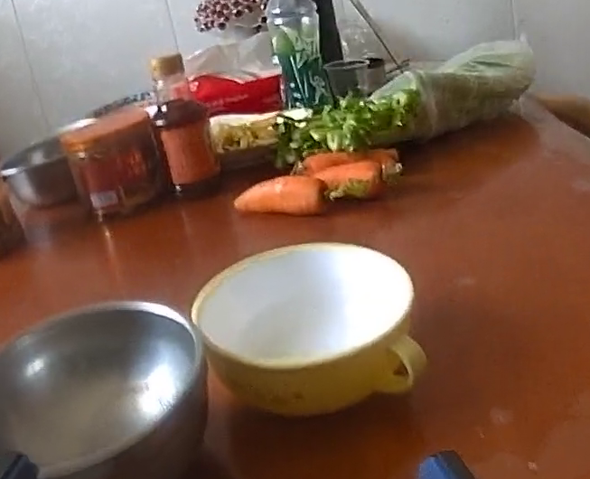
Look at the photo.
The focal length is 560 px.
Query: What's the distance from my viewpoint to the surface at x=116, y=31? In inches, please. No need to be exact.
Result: approximately 49 inches
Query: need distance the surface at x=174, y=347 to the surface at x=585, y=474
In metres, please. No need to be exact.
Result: approximately 0.20 metres
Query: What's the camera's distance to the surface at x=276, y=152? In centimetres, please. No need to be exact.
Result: approximately 61 centimetres
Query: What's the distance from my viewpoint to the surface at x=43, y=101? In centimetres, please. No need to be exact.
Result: approximately 132 centimetres
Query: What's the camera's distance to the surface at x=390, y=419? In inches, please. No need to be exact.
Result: approximately 10 inches
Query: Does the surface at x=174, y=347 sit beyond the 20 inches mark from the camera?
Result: nope
